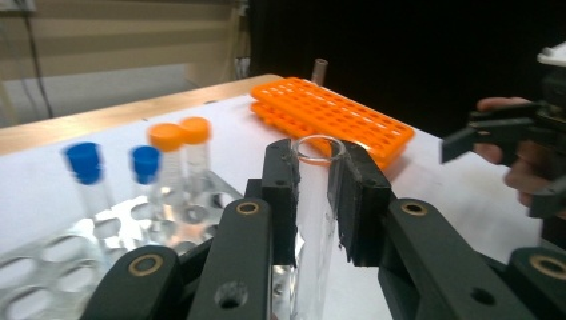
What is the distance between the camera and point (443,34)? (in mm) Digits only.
966
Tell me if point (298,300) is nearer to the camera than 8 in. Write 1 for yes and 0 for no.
1
